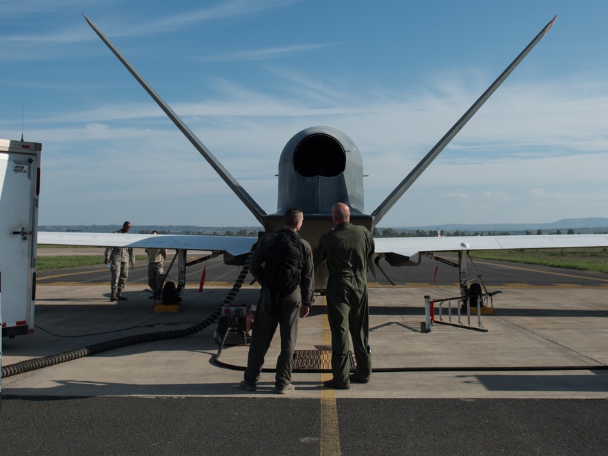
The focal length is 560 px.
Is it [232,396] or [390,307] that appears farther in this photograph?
[390,307]

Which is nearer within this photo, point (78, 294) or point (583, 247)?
point (583, 247)

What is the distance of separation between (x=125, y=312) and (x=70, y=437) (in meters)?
8.92

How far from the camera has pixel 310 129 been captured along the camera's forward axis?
10.5 meters

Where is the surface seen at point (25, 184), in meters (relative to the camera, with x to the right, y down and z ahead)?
(-3.70, -0.58, 7.61)

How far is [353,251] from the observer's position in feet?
21.3

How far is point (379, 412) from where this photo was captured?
213 inches

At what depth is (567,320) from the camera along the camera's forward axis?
1173 centimetres

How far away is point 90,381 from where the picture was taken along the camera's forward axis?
6701 mm

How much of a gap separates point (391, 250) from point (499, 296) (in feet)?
22.6

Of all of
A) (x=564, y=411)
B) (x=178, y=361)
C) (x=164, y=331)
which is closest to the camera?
(x=564, y=411)

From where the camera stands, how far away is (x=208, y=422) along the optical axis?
5.20 metres

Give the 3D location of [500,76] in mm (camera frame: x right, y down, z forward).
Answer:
(4002, -3070, 11368)

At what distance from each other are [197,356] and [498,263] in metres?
36.8

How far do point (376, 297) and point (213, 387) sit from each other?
11.2m

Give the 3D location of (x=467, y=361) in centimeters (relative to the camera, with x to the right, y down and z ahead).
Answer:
(224, 183, 768)

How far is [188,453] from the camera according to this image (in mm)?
4463

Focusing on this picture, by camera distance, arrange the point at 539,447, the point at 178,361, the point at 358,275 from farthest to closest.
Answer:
the point at 178,361
the point at 358,275
the point at 539,447

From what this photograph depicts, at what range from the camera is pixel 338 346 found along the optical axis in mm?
6312

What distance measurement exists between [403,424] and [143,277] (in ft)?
75.4

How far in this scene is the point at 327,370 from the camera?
23.8ft

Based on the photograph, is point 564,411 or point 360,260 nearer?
point 564,411

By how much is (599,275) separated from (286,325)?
26.2 m
